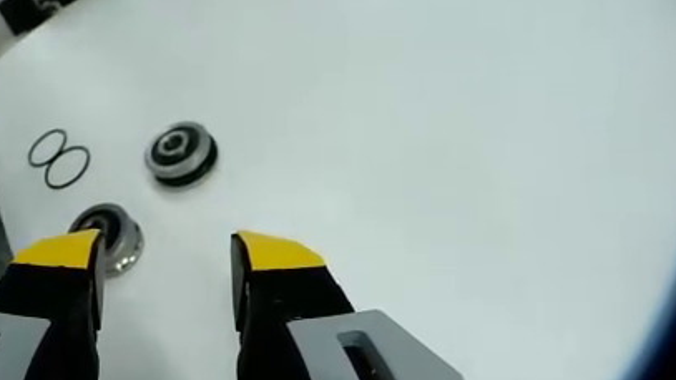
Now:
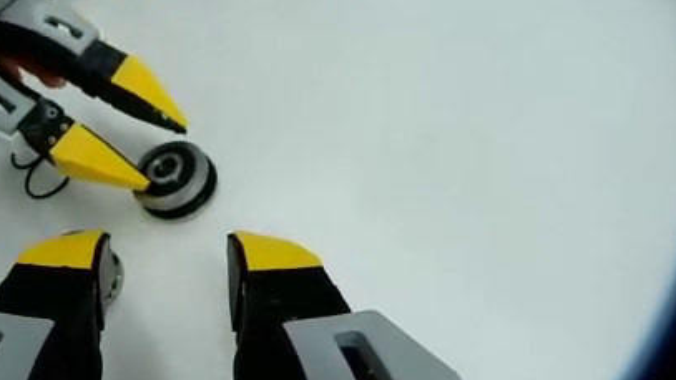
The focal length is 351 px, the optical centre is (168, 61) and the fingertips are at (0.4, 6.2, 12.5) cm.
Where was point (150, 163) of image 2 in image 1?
[159, 142]
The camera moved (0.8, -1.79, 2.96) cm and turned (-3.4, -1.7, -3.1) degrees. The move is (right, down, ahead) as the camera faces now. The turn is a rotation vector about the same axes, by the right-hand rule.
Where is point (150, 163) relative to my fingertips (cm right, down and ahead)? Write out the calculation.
Same point in image 1: (159, 142)
Lens distortion: small
Without the rotation = (159, 142) rotated by (3.4, 1.7, 3.1) degrees = (166, 120)
Shift in y = 120 − 163 = -43 px
Pixels from centre = 120 − 61 = 59 px
Depth = (focal length × move down − pixels from centre × move ahead) / shift = (351 × (-1.79) − 59 × 2.96) / (-43) = (-628.29 − 174.64) / (-43) = -802.93 / (-43) = 18.7 cm
Right of the camera ≈ -1.0 cm
Down from the camera ≈ 5.6 cm
From the fingertips = (right, down, depth) − fingertips = (-1.0, 5.6, 18.7) − (0.4, 6.2, 12.5) = (-1.4, -0.6, 6.2) cm
Would the fingertips close on that exact spot? no
